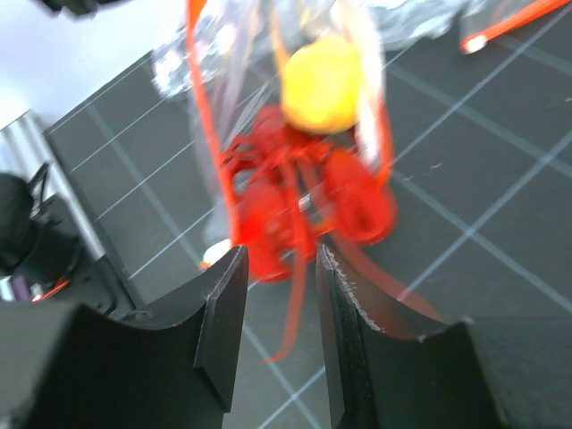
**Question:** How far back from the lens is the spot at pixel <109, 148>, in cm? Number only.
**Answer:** 48.6

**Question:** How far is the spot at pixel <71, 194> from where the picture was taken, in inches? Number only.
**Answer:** 18.3

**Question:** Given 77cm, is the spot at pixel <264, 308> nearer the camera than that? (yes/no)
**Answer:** yes

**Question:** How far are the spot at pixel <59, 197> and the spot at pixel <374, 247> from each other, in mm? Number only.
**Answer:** 408

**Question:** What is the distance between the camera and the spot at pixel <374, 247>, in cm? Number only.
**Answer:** 33.8

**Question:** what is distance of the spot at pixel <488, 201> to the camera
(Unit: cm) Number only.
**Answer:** 33.0

